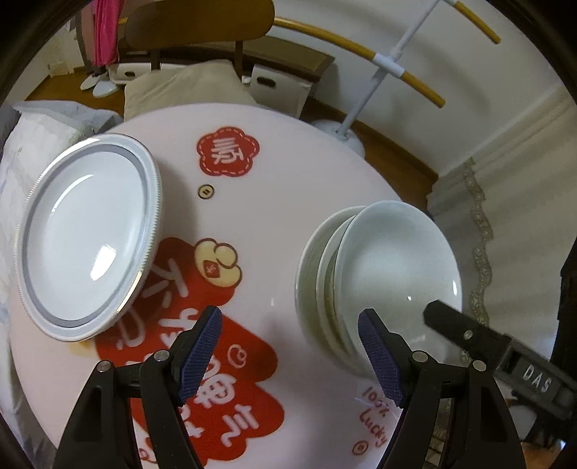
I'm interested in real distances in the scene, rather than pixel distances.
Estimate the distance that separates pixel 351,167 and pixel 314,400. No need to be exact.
313 mm.

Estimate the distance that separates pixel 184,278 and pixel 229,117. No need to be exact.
230 mm.

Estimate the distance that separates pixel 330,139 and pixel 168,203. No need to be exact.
242 mm.

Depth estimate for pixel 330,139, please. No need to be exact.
303 mm.

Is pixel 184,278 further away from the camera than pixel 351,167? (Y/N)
N.

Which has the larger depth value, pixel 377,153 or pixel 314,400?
Pixel 377,153.

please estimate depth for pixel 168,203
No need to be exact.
232 mm.

